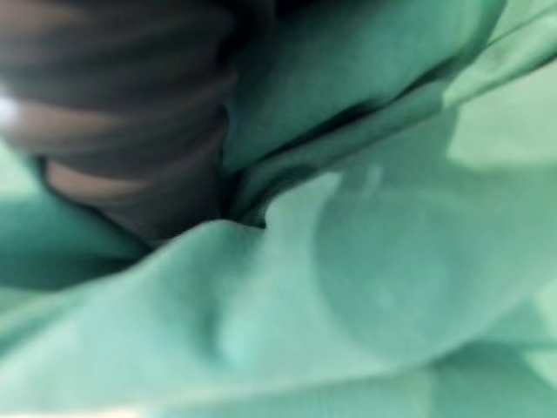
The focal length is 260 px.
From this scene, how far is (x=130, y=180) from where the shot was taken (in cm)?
6.5

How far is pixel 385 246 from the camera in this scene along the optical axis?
0.065 m

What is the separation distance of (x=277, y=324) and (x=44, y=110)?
2.57 inches

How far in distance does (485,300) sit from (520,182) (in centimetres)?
3.4

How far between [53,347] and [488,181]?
0.362 ft

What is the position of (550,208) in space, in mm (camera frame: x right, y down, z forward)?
(69, -3, 64)

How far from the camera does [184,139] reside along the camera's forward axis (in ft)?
0.207

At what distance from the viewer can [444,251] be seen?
0.064 meters

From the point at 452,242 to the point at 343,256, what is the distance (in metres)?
0.028

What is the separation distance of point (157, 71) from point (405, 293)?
7.2 cm

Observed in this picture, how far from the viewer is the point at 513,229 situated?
0.064 metres

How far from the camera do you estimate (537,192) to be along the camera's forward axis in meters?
0.066

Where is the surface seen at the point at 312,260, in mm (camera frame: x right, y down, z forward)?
(10, 10, 62)

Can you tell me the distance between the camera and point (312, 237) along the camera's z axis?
6.5 centimetres

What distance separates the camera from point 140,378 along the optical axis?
5.2 cm

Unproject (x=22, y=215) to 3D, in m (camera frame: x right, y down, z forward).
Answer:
(-0.061, -0.001, 0.064)

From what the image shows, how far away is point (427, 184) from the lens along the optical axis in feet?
0.238

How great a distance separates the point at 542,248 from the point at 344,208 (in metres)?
0.047
